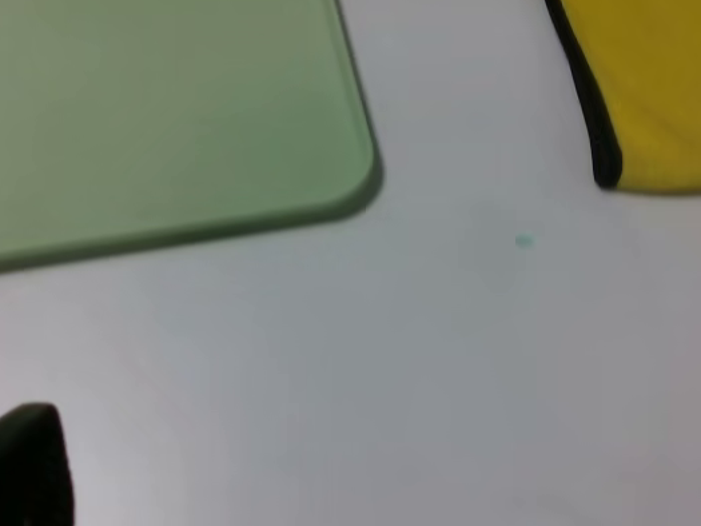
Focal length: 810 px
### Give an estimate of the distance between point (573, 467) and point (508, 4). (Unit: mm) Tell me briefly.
Somewhere around 286 mm.

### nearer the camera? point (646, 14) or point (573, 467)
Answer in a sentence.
Point (573, 467) is closest.

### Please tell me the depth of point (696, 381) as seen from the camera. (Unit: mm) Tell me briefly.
376 mm, roughly.

